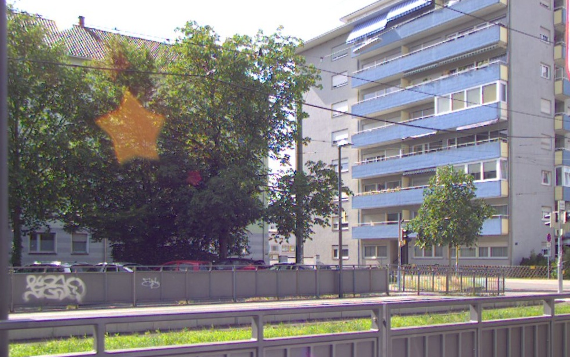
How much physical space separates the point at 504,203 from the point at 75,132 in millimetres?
32143

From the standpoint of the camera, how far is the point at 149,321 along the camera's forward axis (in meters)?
11.3

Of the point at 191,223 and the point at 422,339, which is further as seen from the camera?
the point at 191,223

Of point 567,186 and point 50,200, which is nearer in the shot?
point 50,200

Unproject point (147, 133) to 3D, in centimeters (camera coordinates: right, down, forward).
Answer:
(-609, -191, 2509)

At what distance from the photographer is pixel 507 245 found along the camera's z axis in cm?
4297

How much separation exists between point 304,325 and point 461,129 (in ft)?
127

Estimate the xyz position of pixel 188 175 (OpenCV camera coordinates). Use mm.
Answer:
(-4344, -113, 25571)

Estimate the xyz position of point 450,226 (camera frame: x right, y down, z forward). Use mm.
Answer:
(8674, 2481, 30632)

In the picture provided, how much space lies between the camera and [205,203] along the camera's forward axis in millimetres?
25734

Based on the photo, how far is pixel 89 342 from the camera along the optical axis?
8.78 m

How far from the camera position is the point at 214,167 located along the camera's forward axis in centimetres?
2653

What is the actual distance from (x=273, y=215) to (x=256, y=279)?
409 inches

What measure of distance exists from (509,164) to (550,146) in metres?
6.48

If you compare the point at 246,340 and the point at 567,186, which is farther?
the point at 567,186

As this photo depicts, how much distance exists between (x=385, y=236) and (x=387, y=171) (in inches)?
221

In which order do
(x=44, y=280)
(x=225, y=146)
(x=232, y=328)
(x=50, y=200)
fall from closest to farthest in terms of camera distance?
1. (x=232, y=328)
2. (x=44, y=280)
3. (x=50, y=200)
4. (x=225, y=146)

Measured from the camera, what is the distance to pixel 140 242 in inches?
1039

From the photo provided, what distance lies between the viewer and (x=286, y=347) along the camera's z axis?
8.80 meters

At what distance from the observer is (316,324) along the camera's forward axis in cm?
1133

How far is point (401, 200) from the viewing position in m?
50.7

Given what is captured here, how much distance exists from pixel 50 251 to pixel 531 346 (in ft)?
122

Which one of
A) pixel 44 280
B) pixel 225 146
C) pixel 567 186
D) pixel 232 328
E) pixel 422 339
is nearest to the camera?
pixel 422 339
